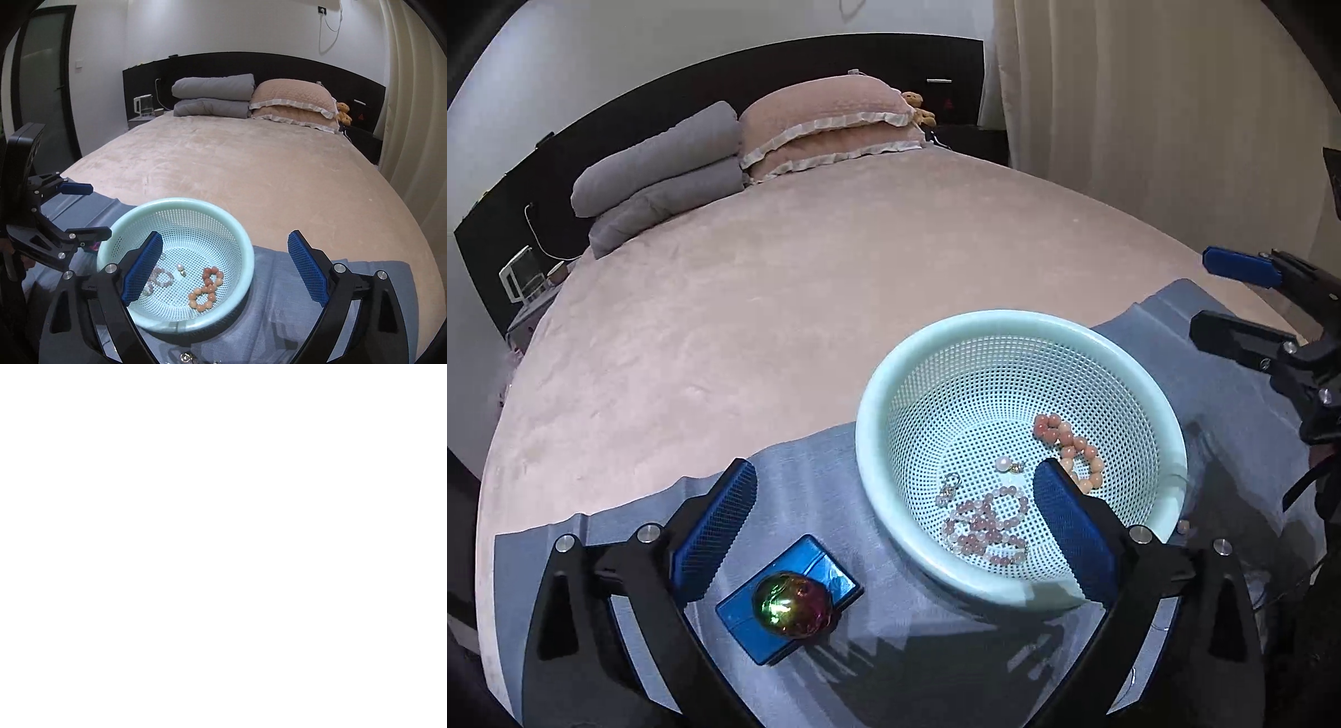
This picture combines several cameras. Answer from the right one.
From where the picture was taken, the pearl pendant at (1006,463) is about 240 mm away.
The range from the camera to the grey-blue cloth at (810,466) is 248 mm.
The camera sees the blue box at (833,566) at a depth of 184 mm.
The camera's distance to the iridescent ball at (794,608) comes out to 147 mm.
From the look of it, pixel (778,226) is 626 mm from the camera.
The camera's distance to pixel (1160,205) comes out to 852 mm.
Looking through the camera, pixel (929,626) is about 168 mm away.
